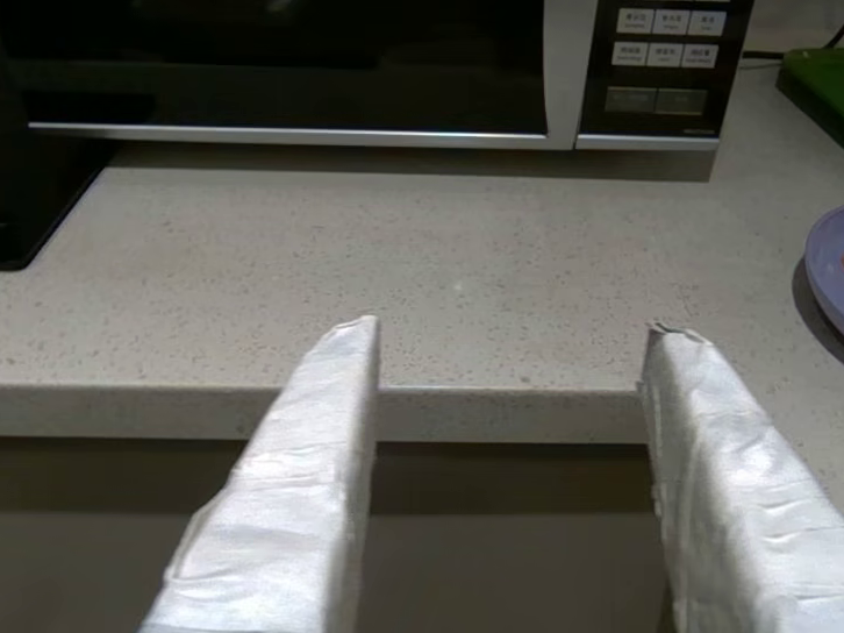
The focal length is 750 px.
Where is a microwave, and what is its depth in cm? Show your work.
Pixel: (328, 54)
Edge pixels: (7, 56), (738, 56)
Size in the image = 738 − 7 = 731 px
Actual size ≈ 46.1 cm
Depth = focal length × actual size / size in the image = 750 × 46.1 / 731 = 47.3 cm
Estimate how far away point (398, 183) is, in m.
0.487
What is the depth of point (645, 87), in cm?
47.5
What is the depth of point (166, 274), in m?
0.430
